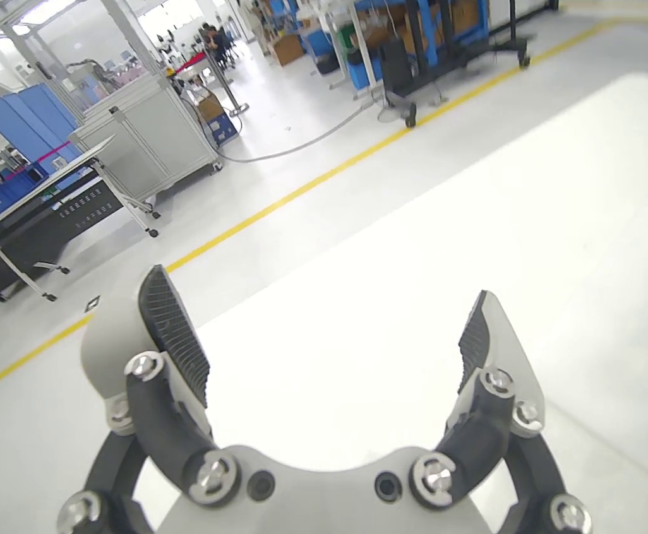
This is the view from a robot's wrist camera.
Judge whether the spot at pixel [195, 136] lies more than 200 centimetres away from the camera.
yes
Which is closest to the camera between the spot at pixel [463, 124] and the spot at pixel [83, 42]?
the spot at pixel [463, 124]
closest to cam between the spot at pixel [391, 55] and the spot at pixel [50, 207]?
the spot at pixel [391, 55]
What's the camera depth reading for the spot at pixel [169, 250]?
~225 centimetres
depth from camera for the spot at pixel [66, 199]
~244 centimetres
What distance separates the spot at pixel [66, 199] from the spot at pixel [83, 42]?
~128 centimetres
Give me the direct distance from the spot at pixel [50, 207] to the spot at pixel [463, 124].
~316 centimetres
